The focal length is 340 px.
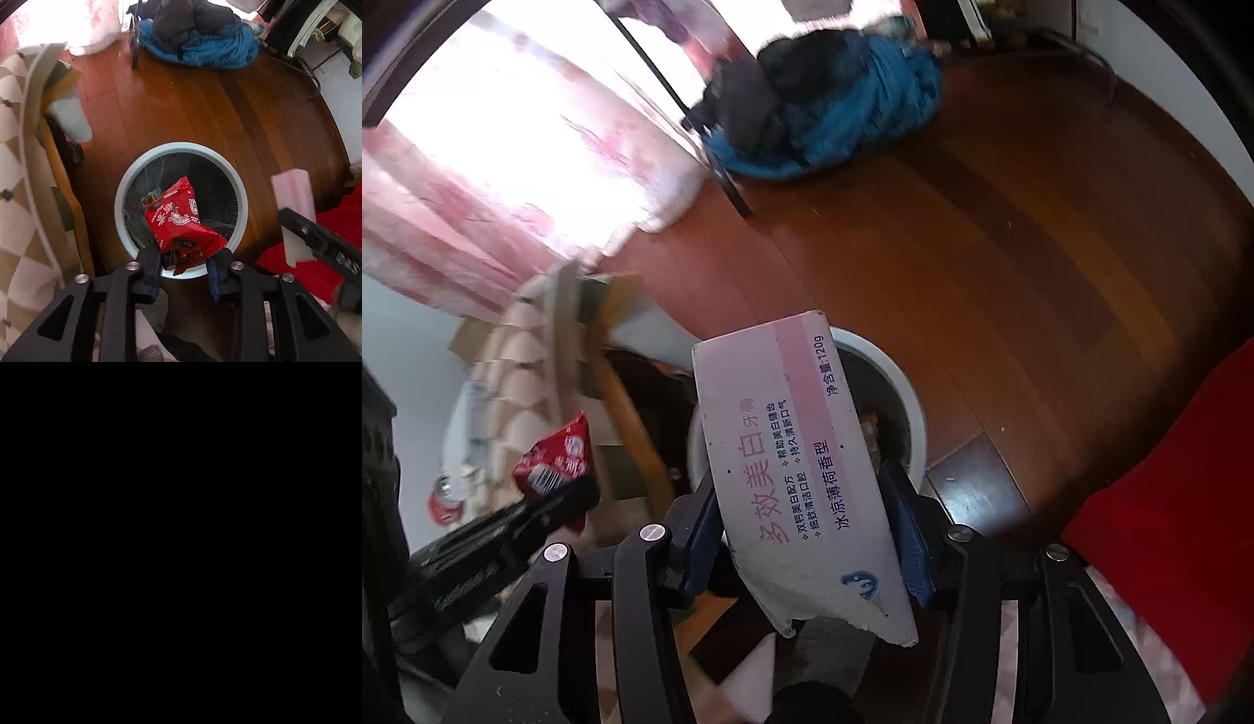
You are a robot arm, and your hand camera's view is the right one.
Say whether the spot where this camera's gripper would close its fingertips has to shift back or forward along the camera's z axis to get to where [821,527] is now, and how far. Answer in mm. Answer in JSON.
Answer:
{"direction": "back", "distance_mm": 26}

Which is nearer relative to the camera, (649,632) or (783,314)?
(649,632)

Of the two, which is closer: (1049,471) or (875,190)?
(1049,471)

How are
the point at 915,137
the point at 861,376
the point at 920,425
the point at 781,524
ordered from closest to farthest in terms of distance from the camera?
the point at 781,524
the point at 920,425
the point at 861,376
the point at 915,137

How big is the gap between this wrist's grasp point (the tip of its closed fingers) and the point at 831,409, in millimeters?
30

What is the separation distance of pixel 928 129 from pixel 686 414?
91.3cm

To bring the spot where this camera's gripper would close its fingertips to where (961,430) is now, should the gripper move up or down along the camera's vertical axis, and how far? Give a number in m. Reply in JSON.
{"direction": "down", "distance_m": 0.050}

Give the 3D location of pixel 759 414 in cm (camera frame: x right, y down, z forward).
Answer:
(-1.5, 1.2, 11.6)

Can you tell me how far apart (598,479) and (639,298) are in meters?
0.35

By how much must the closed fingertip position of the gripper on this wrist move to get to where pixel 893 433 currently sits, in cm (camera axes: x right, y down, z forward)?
(12.4, 4.1, 34.2)

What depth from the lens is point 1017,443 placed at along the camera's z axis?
480mm

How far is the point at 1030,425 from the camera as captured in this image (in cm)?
47.9

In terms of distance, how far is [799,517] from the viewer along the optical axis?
0.10 m

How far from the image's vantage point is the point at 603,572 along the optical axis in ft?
0.22

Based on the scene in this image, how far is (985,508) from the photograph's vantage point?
0.47 metres

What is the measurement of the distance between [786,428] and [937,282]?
22.61 inches

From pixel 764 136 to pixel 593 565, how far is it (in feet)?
2.46

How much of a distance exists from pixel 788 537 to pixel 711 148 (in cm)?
85.5

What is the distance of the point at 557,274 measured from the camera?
1.261 feet

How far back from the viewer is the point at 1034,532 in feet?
1.42

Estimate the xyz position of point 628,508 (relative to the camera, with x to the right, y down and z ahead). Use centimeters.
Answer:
(-19.3, 14.4, 32.6)

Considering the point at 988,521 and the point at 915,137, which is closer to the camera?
the point at 988,521

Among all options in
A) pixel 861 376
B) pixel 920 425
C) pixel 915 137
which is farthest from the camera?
pixel 915 137

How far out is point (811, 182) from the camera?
0.76 m

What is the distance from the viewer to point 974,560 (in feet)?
0.23

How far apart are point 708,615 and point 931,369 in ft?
1.63

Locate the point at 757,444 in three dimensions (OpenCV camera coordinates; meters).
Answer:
(-0.015, 0.022, 0.112)
